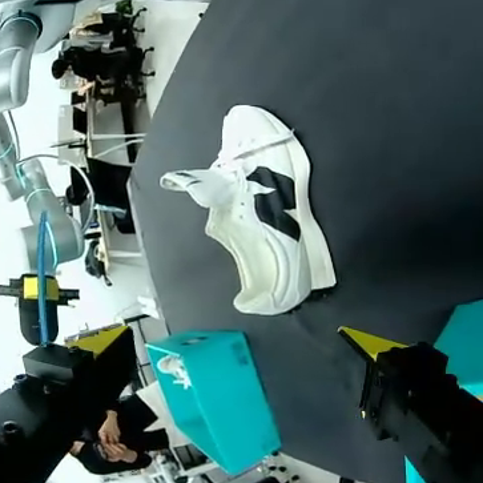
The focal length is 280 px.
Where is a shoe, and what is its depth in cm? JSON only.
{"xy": [254, 189], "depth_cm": 32.7}
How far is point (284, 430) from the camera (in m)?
0.469
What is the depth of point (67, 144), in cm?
294.1
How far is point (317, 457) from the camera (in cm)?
39.0
